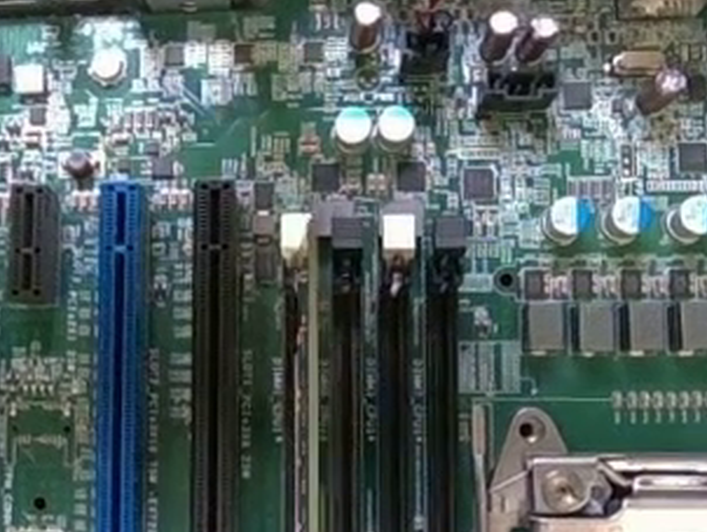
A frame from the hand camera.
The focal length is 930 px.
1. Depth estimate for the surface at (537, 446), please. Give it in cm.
19.9 cm
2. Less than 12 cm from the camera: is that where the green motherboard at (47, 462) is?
no
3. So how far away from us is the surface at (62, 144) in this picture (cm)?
20.8 cm
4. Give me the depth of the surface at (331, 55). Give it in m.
0.214 m
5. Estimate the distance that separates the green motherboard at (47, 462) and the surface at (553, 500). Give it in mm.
109 mm
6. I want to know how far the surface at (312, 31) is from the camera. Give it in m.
0.215 m
